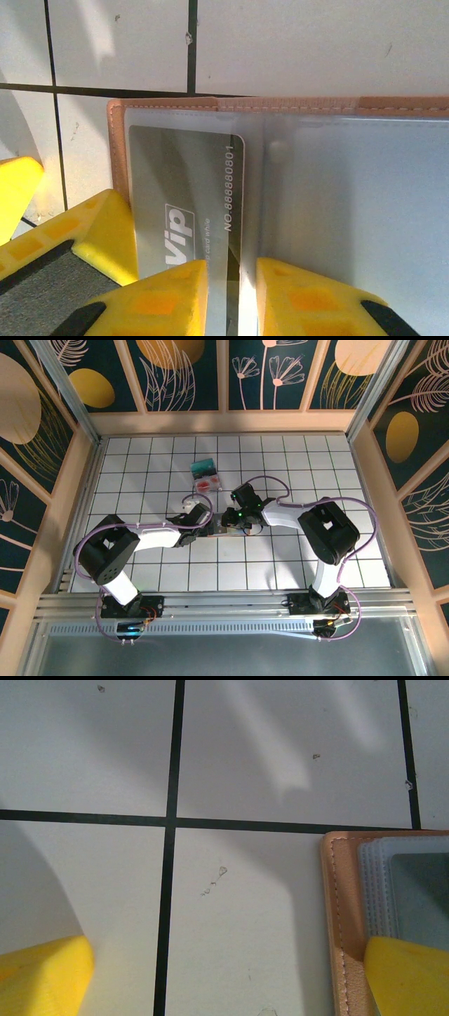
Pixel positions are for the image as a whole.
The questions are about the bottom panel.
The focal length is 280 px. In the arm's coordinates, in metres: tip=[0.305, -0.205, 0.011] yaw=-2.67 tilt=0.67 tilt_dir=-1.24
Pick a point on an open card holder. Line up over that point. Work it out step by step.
Open card holder: pixel (341, 911)
Going straight down, the gripper lands at: (225, 947)
Gap right in the picture ≈ 0.042 m
Gap up in the picture ≈ 0.014 m
Picture right, in the arm's axes = (cos(yaw), sin(yaw)) = (cos(-2.67), sin(-2.67)) = (-0.891, -0.454)
Picture up, in the arm's axes = (-sin(yaw), cos(yaw)) = (0.454, -0.891)
Move = gap right × picture right + gap up × picture up = 0.042 × (-0.891, -0.454) + 0.014 × (0.454, -0.891) = (-0.031, -0.032) m
Goal = tip + move = (0.305, -0.205) + (-0.031, -0.032) = (0.274, -0.237) m
Length of the move = √((-0.031)² + (-0.032)²) = 0.045 m
Lined up already (within 0.02 m)? 0.045 ≥ 0.02, so no
